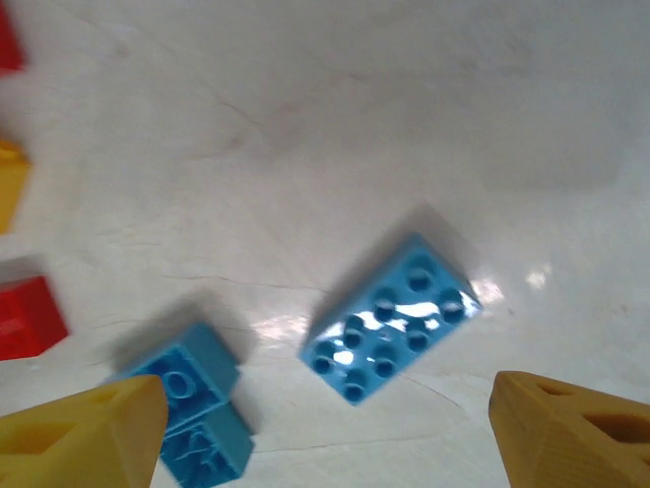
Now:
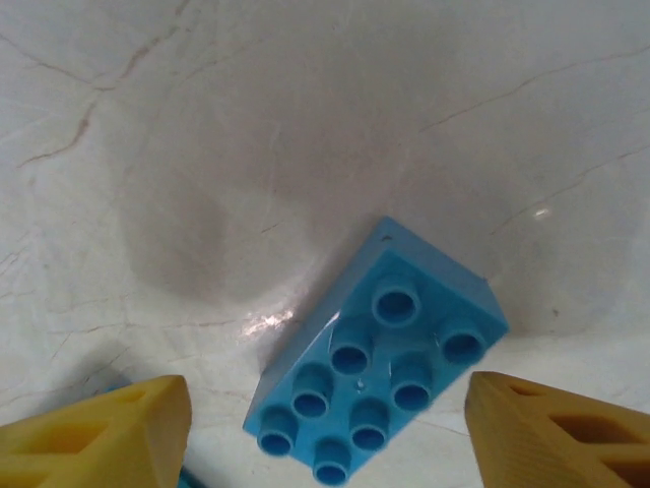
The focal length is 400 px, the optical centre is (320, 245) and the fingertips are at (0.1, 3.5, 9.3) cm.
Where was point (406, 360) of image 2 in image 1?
[416, 320]
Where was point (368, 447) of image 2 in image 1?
[383, 375]
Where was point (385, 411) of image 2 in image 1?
[396, 353]
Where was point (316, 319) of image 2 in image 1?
[357, 291]
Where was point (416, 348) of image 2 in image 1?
[425, 313]
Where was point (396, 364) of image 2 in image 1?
[409, 323]
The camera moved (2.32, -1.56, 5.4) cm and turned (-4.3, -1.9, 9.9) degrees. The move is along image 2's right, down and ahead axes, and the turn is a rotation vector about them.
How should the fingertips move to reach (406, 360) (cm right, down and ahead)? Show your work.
Match in image 1: (416, 320)
Lens distortion: small
Without the rotation = (416, 320) rotated by (4.3, 1.9, -9.9) degrees = (438, 271)
Disparity in y = 271 - 360 = -89 px
Pixels from centre = 271 - 245 = 26 px
Depth = (focal length * move down - pixels from centre * move ahead) / disparity = (400 * (-1.56) - 26 * 5.4) / (-89) = (-624 - 140.4) / (-89) = -764.4 / (-89) = 8.6 cm
Right of the camera = (x - centre x) * depth / focal length = (406 - 320) * 8.6 / 400 = 1.8 cm
Down from the camera = (y - centre y) * depth / focal length = (360 - 245) * 8.6 / 400 = 2.5 cm
From the fingertips = (right, down, depth) - fingertips = (1.8, 2.5, 8.6) - (0.1, 3.5, 9.3) = (1.7, -1.0, -0.7) cm
Would closing now pinch that exact spot? maybe
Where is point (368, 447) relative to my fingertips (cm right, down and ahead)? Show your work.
Match in image 1: (383, 375)
Lens distortion: small
Without the rotation = (383, 375) rotated by (4.3, 1.9, -9.9) degrees = (414, 330)
Disparity in y = 330 - 447 = -117 px
Pixels from centre = 330 - 245 = 85 px
Depth = (focal length * move down - pixels from centre * move ahead) / disparity = (400 * (-1.56) - 85 * 5.4) / (-117) = (-624 - 459) / (-117) = -1083 / (-117) = 9.3 cm
Right of the camera = (x - centre x) * depth / focal length = (368 - 320) * 9.3 / 400 = 1.1 cm
Down from the camera = (y - centre y) * depth / focal length = (447 - 245) * 9.3 / 400 = 4.7 cm
From the fingertips = (right, down, depth) - fingertips = (1.1, 4.7, 9.3) - (0.1, 3.5, 9.3) = (1.0, 1.2, 0.0) cm
Would closing now pinch that exact spot? maybe
